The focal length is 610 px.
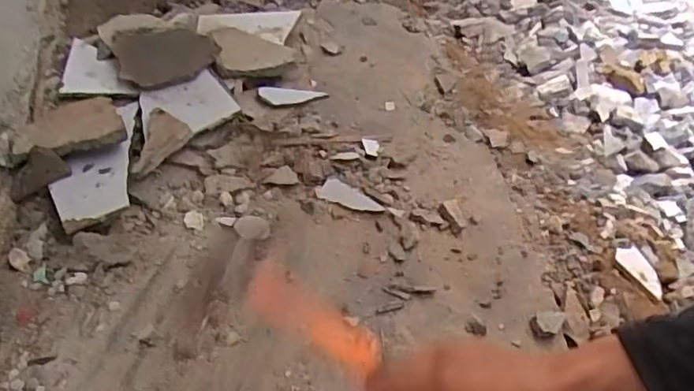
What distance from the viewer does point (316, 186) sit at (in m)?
0.748

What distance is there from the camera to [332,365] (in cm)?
60.4

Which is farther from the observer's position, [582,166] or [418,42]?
[418,42]

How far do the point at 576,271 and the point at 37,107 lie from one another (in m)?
0.736

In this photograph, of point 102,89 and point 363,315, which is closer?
point 363,315

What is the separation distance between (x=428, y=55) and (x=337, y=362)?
0.581 meters

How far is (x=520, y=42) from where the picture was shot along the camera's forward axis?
1066 mm

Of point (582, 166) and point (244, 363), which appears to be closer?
point (244, 363)

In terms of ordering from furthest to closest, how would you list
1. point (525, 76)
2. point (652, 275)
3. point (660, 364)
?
point (525, 76) > point (652, 275) > point (660, 364)

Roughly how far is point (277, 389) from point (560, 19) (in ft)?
2.871

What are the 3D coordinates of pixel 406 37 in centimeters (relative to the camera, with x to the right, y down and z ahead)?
(10.3, -27.4, 105.0)

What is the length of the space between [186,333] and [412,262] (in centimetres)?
25.5

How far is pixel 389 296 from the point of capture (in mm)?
655

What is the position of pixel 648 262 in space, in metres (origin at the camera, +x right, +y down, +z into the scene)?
(0.360, 0.080, 0.722)

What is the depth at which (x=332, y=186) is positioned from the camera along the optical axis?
2.452ft

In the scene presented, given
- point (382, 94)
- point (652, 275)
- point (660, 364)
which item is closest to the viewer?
point (660, 364)

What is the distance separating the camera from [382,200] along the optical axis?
0.744 meters

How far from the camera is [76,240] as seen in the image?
653 mm

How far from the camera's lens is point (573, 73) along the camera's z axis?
3.302 feet

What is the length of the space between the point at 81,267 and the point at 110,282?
0.034m

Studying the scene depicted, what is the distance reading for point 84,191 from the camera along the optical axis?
2.259 feet

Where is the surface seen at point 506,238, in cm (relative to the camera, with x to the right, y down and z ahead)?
(19.3, 5.2, 73.3)

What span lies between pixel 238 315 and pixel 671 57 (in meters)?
0.923
